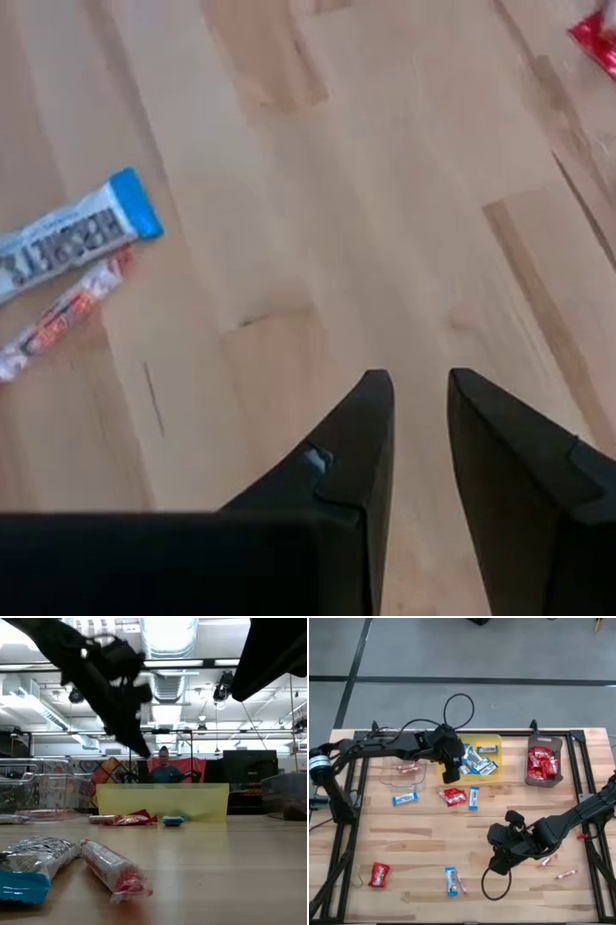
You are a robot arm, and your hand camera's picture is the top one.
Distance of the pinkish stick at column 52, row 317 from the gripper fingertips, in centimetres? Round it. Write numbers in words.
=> nineteen centimetres
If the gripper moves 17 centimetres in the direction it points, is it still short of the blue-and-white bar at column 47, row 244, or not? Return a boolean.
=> false
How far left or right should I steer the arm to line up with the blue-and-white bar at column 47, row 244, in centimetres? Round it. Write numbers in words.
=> left fifteen centimetres
